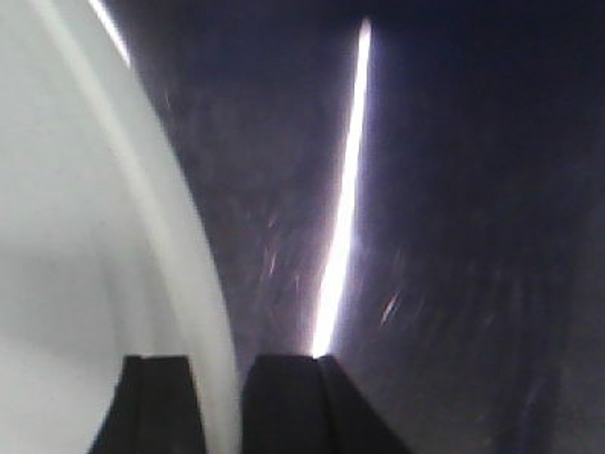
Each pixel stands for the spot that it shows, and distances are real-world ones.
distance from the spot at pixel (115,251) to the spot at pixel (51,407) is roughly 3.7cm
The camera sees the spot at pixel (527,168) at a depth of 32.8cm.
Straight-line distance, the spot at pixel (527,168) to the spot at pixel (217,231): 13.5cm.
